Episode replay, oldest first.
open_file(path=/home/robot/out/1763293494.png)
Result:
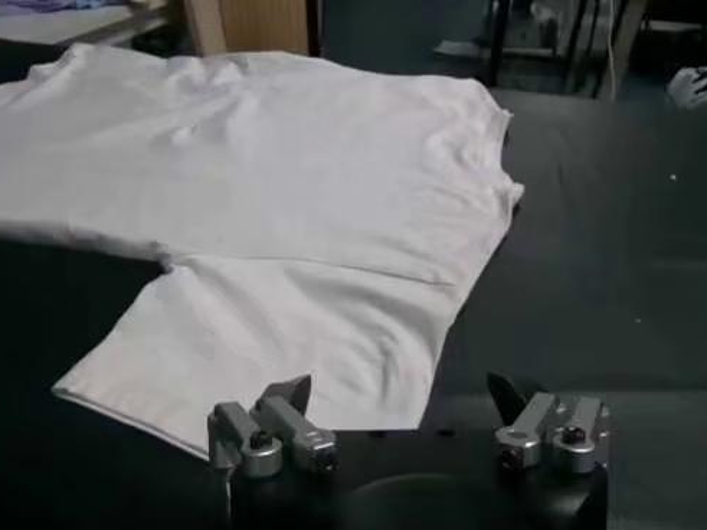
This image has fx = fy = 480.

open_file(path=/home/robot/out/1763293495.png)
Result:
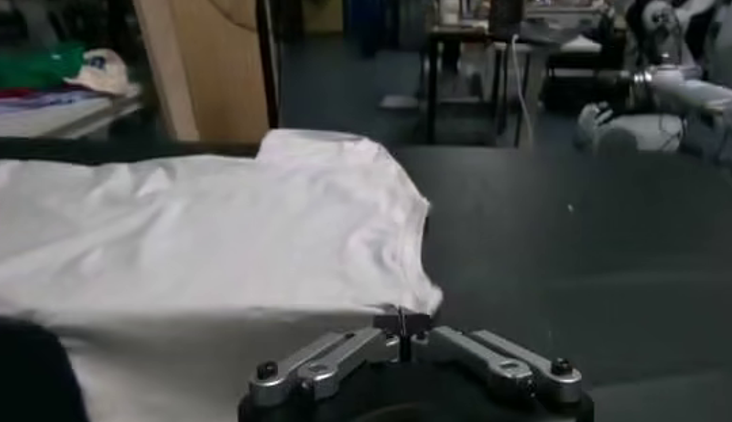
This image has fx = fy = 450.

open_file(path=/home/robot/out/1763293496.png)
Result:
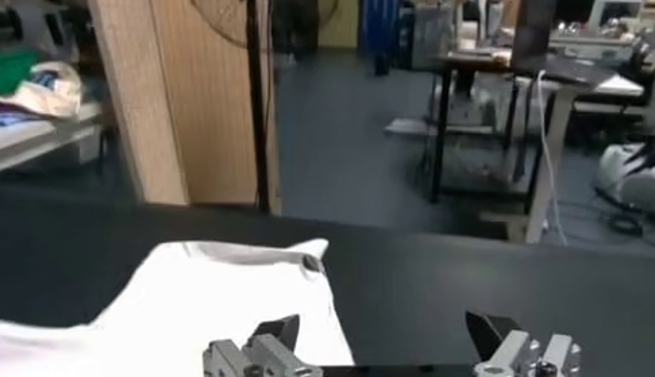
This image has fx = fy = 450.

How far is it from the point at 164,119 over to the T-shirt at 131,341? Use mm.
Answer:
Looks like 1136 mm.
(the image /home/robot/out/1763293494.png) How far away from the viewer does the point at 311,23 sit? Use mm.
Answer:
1444 mm from the camera.
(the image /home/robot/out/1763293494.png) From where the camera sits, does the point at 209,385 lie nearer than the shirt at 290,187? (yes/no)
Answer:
yes
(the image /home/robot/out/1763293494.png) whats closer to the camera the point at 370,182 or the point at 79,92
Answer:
The point at 370,182 is the nearer one.
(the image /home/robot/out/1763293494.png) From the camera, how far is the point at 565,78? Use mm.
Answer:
3033 mm.
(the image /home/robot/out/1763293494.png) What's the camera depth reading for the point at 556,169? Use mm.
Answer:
That's 446 mm.
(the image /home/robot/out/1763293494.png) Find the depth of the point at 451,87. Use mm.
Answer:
It's about 592 mm away.
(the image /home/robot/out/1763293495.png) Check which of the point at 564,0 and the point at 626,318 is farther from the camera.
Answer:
The point at 564,0 is further away.
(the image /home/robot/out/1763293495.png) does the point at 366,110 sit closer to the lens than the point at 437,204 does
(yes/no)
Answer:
no
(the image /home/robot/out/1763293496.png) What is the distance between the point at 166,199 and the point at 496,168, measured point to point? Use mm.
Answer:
It comes to 2102 mm.
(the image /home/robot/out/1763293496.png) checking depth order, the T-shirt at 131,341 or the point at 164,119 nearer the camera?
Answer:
It looks like the T-shirt at 131,341 is nearer.
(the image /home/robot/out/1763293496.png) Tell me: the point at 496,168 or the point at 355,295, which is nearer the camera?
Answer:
Going with the point at 355,295.
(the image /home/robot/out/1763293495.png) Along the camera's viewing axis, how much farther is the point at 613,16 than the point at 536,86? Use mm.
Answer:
Around 1012 mm, I think.
